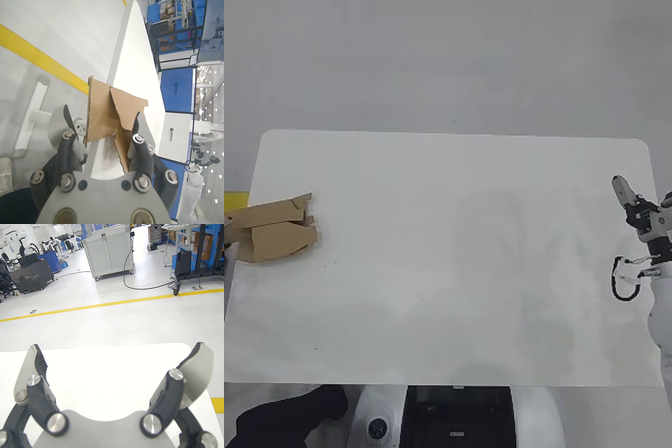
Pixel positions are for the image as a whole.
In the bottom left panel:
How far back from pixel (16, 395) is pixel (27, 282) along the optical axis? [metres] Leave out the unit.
2.38
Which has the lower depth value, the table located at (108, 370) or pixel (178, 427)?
pixel (178, 427)
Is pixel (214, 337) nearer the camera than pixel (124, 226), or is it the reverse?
pixel (214, 337)
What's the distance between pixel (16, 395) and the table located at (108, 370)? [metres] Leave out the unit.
0.35
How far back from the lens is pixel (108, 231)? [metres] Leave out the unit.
2.23
